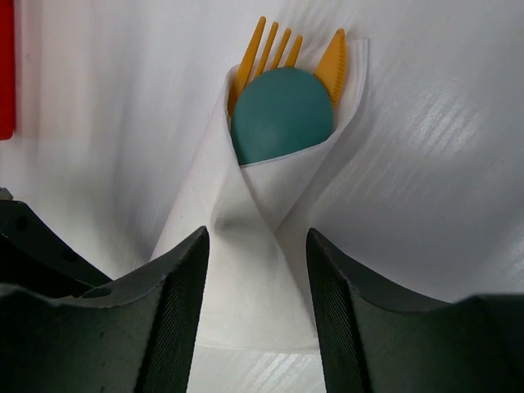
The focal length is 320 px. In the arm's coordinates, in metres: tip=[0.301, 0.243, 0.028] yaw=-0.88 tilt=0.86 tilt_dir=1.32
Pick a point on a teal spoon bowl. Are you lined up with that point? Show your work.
Teal spoon bowl: at (282, 114)
Going straight down, the gripper lands at: (259, 234)
Offset right in the picture ≈ 0.020 m
Offset up in the picture ≈ 0.054 m
Picture right, in the arm's axes = (cos(yaw), sin(yaw)) = (cos(-0.88), sin(-0.88)) = (0.637, -0.771)
Picture up, in the arm's axes = (-sin(yaw), cos(yaw)) = (0.771, 0.637)
Move = offset right × picture right + offset up × picture up = 0.020 × (0.637, -0.771) + 0.054 × (0.771, 0.637) = (0.054, 0.019) m
New position = tip + move = (0.301, 0.243) + (0.054, 0.019) = (0.355, 0.262) m
Length of the move = √(0.054² + 0.019²) = 0.057 m
Lined up (within 0.02 m)? 0.057 ≥ 0.02, so no
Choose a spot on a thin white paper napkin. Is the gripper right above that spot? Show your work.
Thin white paper napkin: at (254, 306)
Going straight down, the gripper lands at: (259, 234)
Offset right in the picture ≈ -0.010 m
Offset up in the picture ≈ -0.047 m
Picture right, in the arm's axes = (cos(yaw), sin(yaw)) = (cos(-0.88), sin(-0.88)) = (0.637, -0.771)
Picture up, in the arm's axes = (-sin(yaw), cos(yaw)) = (0.771, 0.637)
Move = offset right × picture right + offset up × picture up = -0.010 × (0.637, -0.771) + (-0.047) × (0.771, 0.637) = (-0.043, -0.022) m
New position = tip + move = (0.301, 0.243) + (-0.043, -0.022) = (0.258, 0.221) m
Length of the move = √((-0.043)² + (-0.022)²) = 0.048 m
Lined up (within 0.02 m)? 0.048 ≥ 0.02, so no
